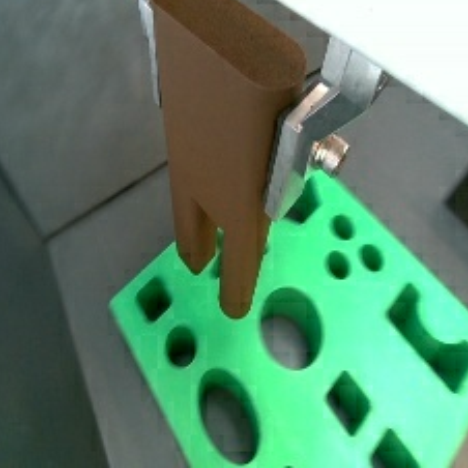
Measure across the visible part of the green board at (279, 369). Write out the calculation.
True size ≈ 24.3 cm
Opposite edges: (170, 425), (444, 287)
Size in the image = √((444 - 170)² + (425 - 287)²) = 307 px
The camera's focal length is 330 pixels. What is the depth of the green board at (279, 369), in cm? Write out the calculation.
Distance = focal length × true size / size in the image = 330 × 24.3 / 307 = 26.1 cm
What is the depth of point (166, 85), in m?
0.147
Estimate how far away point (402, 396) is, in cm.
23.9
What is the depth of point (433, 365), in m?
0.281
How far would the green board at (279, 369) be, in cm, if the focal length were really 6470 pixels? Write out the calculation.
Distance = focal length × true size / size in the image = 6470 × 24.3 / 307 = 512.1 cm
